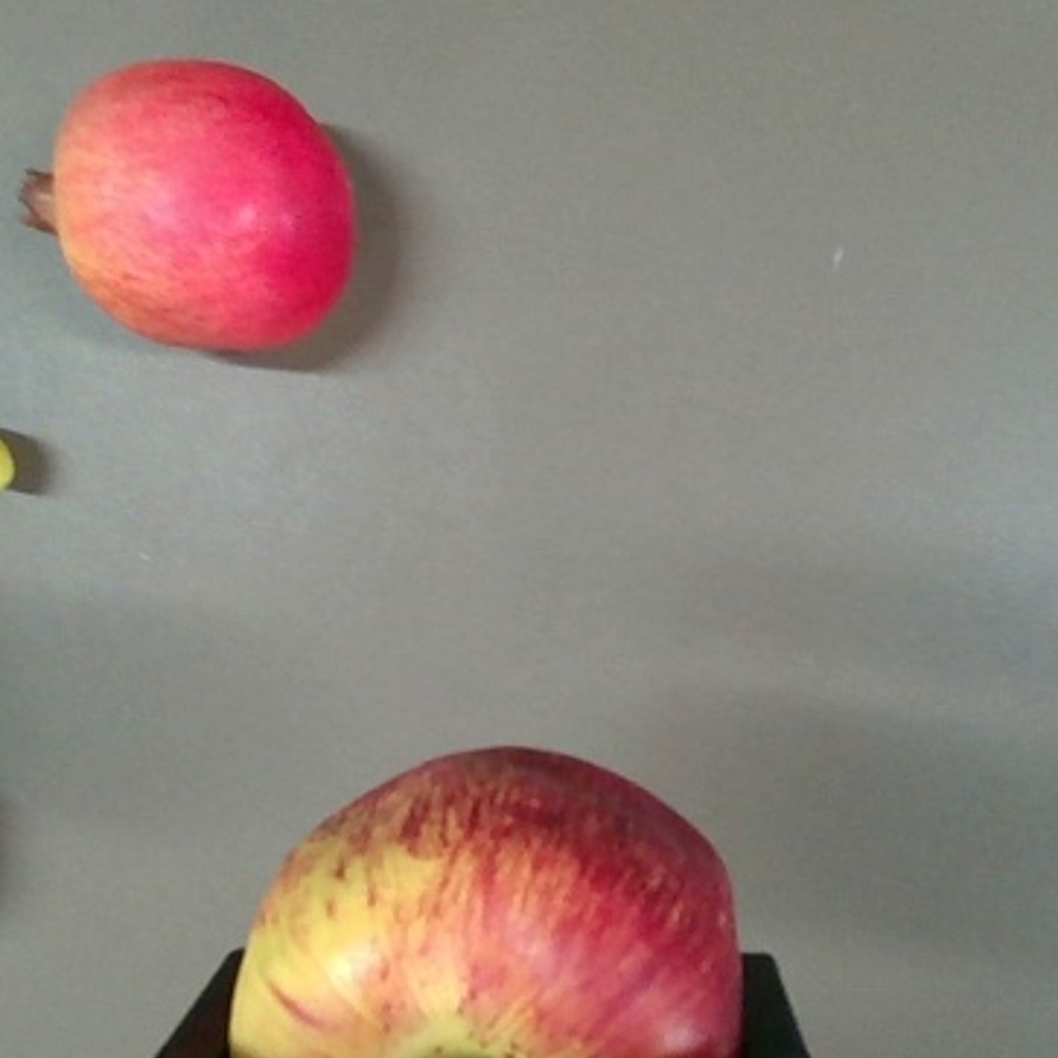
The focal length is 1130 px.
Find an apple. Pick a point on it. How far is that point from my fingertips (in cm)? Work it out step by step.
Where the fingertips would meet: at (498, 1043), depth ≈ 16.4 cm
Apple: at (485, 1018), depth ≈ 12.3 cm
Ahead = object depth - fingertip depth = 12.3 - 16.4 = -4.1 cm
Right of the fingertips ≈ 0.1 cm
Down from the fingertips ≈ -1.8 cm
Straight-line distance = sqrt(ahead^2 + right^2 + down^2) = sqrt((-4.1)^2 + 0.1^2 + (-1.8)^2) = 4.5 cm
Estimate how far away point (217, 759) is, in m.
0.358
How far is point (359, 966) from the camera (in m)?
0.124
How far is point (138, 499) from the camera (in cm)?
34.9
